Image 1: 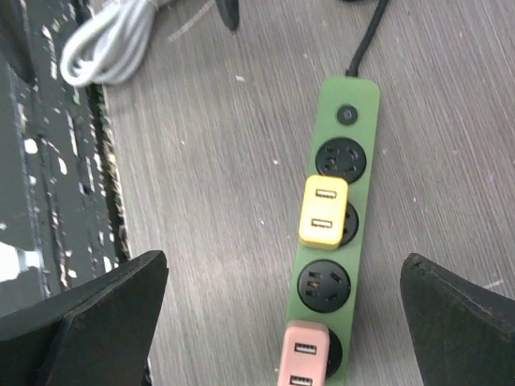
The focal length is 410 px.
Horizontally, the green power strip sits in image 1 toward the right.
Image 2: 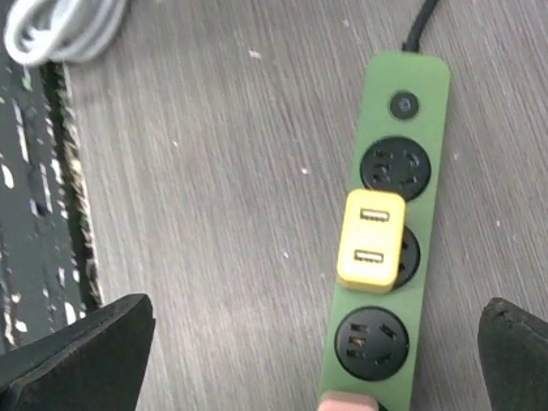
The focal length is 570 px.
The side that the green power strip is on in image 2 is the right.
